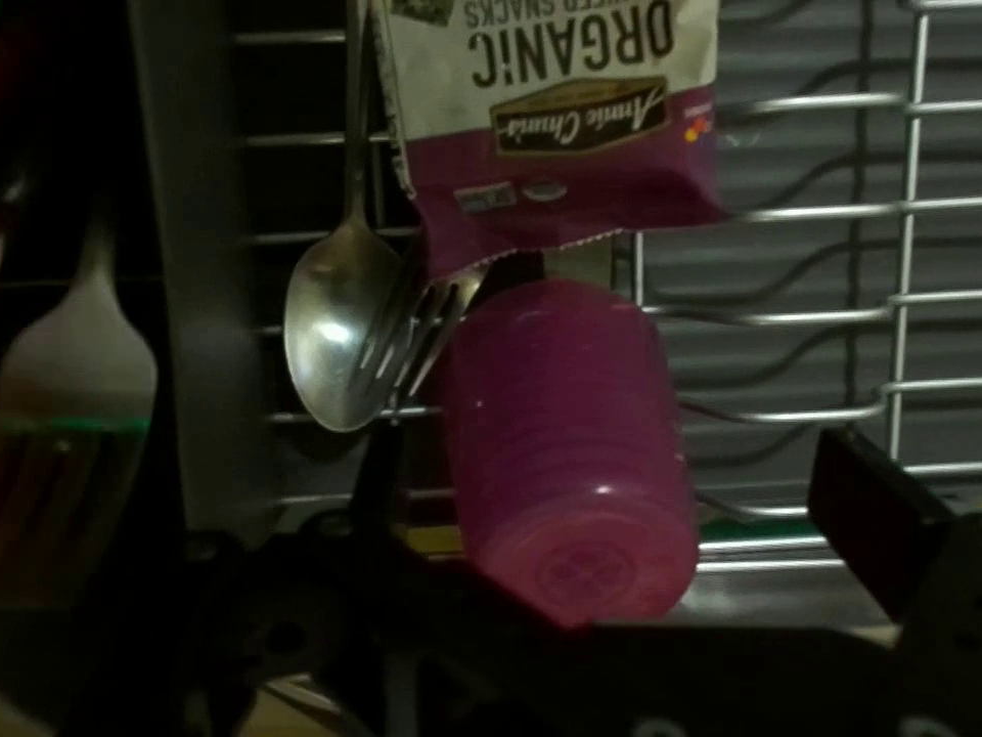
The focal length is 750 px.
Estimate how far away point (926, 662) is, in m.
0.079
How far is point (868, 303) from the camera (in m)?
0.276
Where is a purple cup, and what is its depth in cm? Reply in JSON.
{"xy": [577, 520], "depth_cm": 17.3}
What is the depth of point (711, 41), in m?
0.185
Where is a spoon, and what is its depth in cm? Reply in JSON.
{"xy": [345, 272], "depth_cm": 23.8}
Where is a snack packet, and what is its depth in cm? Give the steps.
Pixel: (549, 90)
Edge pixels: (395, 139), (712, 132)
Span in pixels = sqrt((712 - 395)^2 + (139 - 132)^2) = 317 px
True span: about 8.1 cm
Distance from the camera = focal length * true span / span in pixels = 750 * 8.1 / 317 = 19.2 cm
